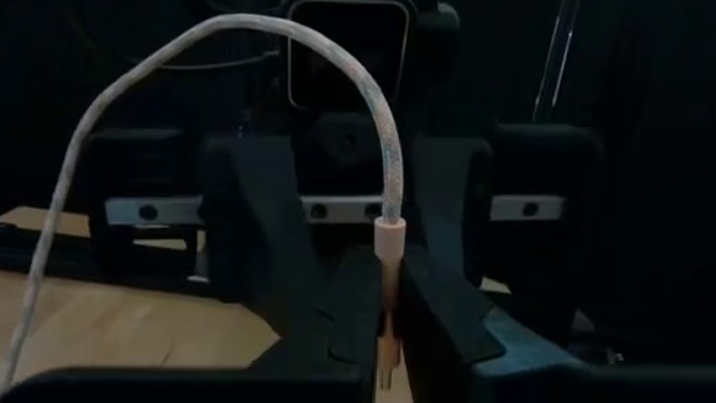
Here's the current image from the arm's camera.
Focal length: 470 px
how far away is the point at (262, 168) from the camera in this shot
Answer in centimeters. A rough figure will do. 15
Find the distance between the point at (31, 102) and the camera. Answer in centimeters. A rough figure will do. 104
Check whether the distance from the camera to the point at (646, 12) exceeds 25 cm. Yep.
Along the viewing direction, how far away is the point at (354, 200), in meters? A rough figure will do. 0.17
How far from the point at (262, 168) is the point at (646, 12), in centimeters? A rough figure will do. 62
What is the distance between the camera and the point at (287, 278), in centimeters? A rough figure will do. 12
